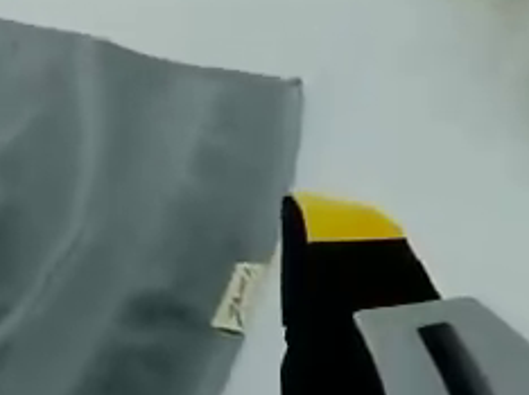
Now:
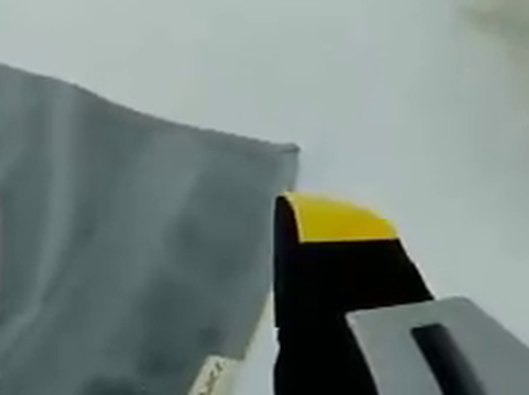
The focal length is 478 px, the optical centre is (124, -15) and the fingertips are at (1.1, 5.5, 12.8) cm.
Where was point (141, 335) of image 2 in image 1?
[175, 249]
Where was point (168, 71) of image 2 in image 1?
[179, 22]
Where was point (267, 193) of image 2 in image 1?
[277, 125]
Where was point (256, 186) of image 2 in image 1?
[268, 115]
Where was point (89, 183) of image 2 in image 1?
[115, 120]
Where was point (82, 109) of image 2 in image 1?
[103, 57]
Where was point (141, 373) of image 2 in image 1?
[178, 284]
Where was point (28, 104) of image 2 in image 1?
[50, 58]
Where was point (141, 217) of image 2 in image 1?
[165, 148]
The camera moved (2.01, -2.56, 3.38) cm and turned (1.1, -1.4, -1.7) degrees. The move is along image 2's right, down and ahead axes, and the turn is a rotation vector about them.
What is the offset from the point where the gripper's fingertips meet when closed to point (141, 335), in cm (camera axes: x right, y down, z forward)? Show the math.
In image 1: (175, 249)
Lens distortion: too large to triangulate
Depth by eye ≈ 18.8 cm
Right of the camera ≈ 0.8 cm
Down from the camera ≈ 17.2 cm
From the fingertips = (right, down, depth) − fingertips = (0.8, 17.2, 18.8) − (1.1, 5.5, 12.8) = (-0.3, 11.7, 6.0) cm
Would the fingertips close on that exact spot? no
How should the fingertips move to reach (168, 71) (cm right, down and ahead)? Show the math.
In image 1: (179, 22)
Lens distortion: small
Corrected for the turn = (179, 22) rotated by (-1.1, 1.4, 1.7) degrees = (190, 33)
Disparity in y = 33 − 71 = -38 px
Pixels from centre = 33 − (-15) = 48 px
Depth = (focal length × move down − pixels from centre × move ahead) ÷ disparity = (478 × (-2.56) − 48 × 3.38) ÷ (-38) = (-1223.68 − 162.24) ÷ (-38) = -1385.92 ÷ (-38) = 36.5 cm
Right of the camera = (x − centre x) × depth ÷ focal length = (168 − 124) × 36.5 ÷ 478 = 3.4 cm
Down from the camera = (y − centre y) × depth ÷ focal length = (71 − (-15)) × 36.5 ÷ 478 = 6.6 cm
From the fingertips = (right, down, depth) − fingertips = (3.4, 6.6, 36.5) − (1.1, 5.5, 12.8) = (2.3, 1.1, 23.7) cm
Would the fingertips close on that exact spot? no
